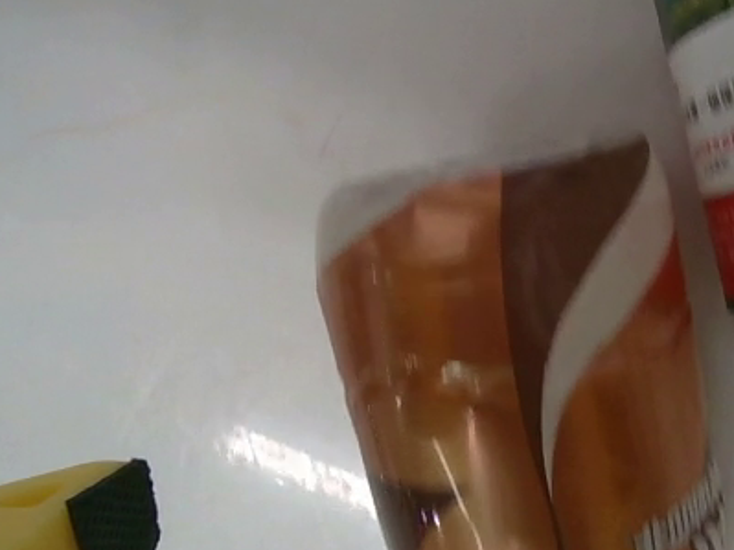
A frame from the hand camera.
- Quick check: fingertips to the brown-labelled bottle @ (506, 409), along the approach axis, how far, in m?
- 0.008m in the pointing direction.
